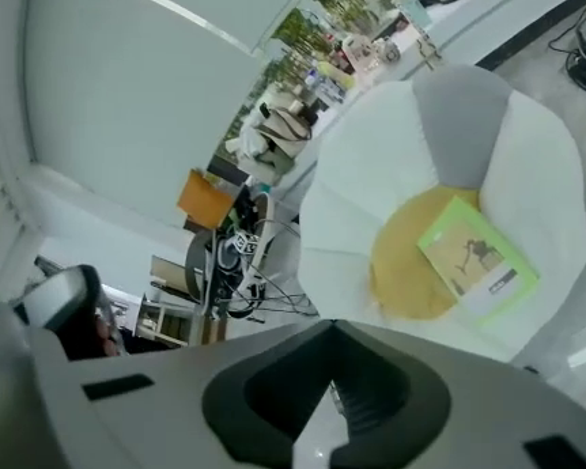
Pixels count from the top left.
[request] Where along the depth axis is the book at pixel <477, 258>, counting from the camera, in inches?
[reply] 12.4in
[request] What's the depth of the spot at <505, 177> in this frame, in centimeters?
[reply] 27.6cm
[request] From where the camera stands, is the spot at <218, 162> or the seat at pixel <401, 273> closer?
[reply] the seat at pixel <401, 273>
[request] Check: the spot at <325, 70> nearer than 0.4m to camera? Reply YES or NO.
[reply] NO
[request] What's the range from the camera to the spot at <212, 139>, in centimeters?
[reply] 126.4cm
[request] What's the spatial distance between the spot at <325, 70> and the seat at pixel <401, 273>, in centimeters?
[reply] 97.9cm
